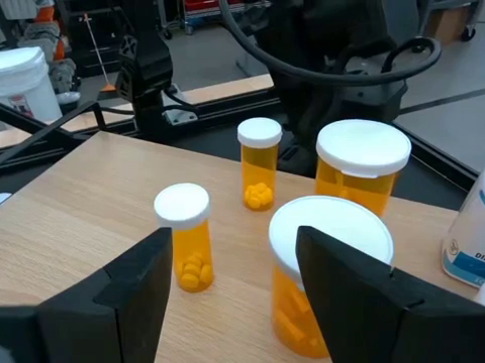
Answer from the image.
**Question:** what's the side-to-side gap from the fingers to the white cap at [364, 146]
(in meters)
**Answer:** Right by 0.072 meters

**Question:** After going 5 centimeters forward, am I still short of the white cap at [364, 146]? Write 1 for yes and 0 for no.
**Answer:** 1

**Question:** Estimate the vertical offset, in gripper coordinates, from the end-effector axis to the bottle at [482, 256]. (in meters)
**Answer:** Down by 0.034 meters

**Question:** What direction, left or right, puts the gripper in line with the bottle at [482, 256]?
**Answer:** Right

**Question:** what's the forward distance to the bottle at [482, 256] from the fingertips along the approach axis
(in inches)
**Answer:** About 1.6 inches

